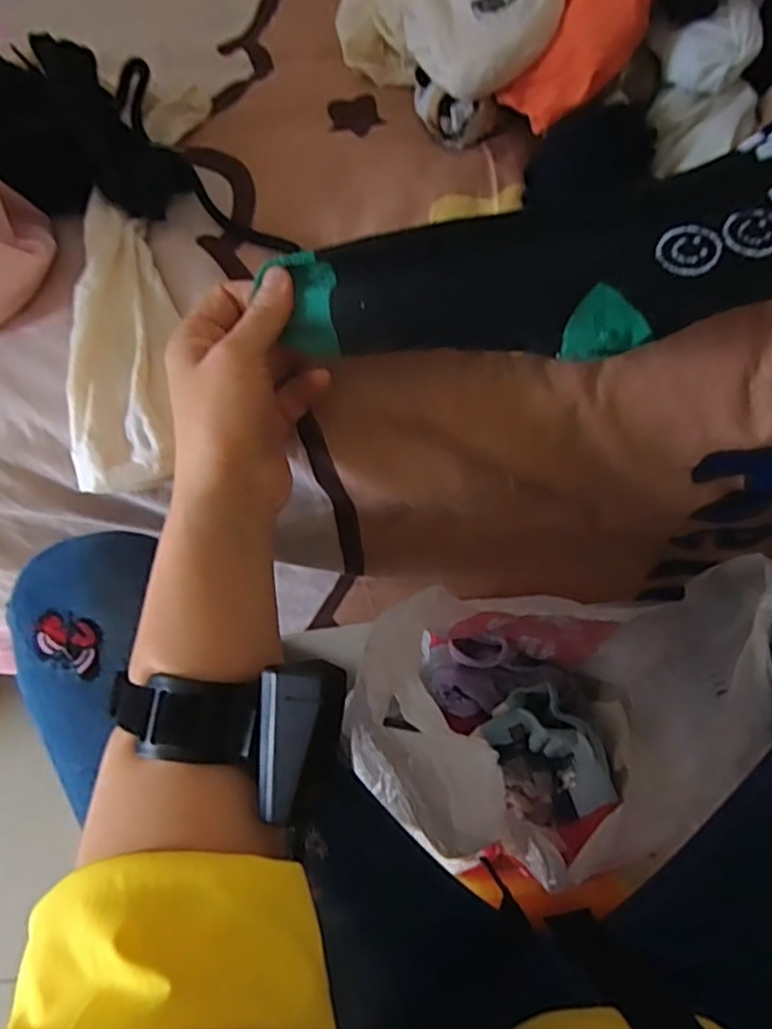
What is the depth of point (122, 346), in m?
0.363
